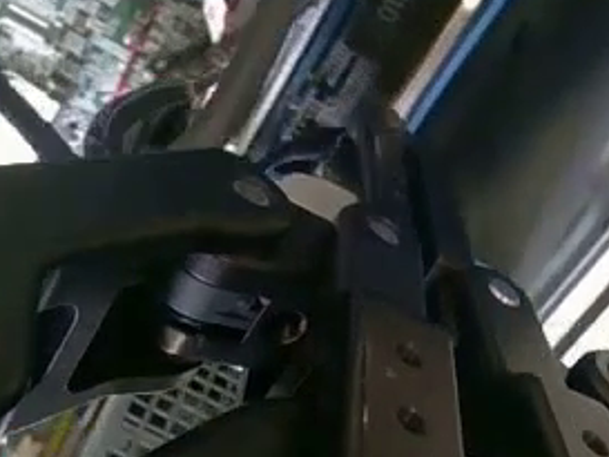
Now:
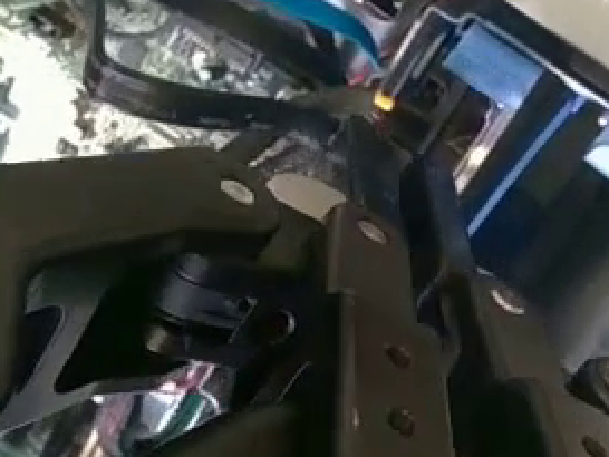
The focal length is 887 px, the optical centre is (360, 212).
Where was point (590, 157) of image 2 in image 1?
out of view
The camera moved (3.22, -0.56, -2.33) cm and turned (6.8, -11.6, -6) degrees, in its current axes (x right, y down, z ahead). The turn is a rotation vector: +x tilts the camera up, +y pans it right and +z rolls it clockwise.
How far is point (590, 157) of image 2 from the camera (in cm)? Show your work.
In image 1: out of view, so can't triangulate
Estimated depth ~ 15.8 cm
